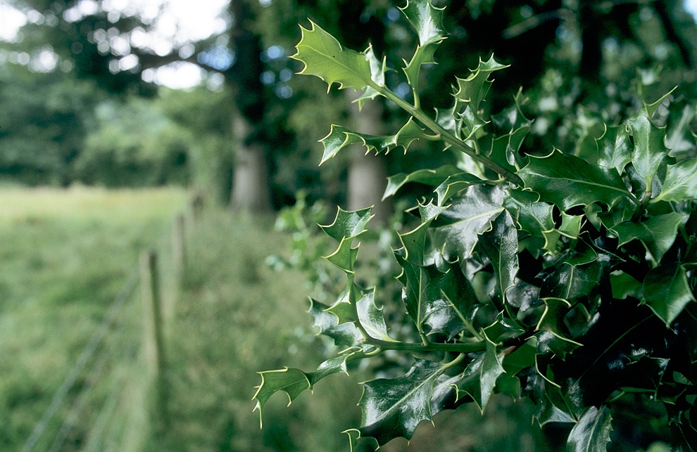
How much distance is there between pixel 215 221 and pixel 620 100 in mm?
8206

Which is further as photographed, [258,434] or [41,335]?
[41,335]

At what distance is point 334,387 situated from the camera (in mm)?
2885

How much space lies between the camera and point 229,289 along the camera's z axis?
5254mm

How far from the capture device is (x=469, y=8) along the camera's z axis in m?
1.39

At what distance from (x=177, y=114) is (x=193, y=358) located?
8.07 metres

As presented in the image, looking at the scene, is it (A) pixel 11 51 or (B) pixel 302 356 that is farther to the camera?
(A) pixel 11 51

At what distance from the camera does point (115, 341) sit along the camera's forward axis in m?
3.34

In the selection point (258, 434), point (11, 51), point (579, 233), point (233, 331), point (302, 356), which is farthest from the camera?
point (11, 51)

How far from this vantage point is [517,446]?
7.65 feet

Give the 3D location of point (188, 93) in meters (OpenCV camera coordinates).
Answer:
(-3.41, -2.82, 10.50)

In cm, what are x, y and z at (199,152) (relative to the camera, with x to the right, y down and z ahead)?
(-373, -183, 1236)

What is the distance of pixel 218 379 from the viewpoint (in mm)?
3350

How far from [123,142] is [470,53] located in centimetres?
1720

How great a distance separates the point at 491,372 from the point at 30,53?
10.3 m

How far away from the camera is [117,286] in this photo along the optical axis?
630 centimetres

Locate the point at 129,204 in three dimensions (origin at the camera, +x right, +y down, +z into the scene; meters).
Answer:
(-4.78, -0.48, 10.79)

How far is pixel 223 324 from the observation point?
4.43 metres

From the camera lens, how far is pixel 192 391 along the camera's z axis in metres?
3.26

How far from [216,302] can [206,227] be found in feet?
11.8

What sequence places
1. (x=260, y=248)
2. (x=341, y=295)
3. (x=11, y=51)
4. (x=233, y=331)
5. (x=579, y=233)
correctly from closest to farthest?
1. (x=579, y=233)
2. (x=341, y=295)
3. (x=233, y=331)
4. (x=260, y=248)
5. (x=11, y=51)

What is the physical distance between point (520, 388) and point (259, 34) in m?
7.50
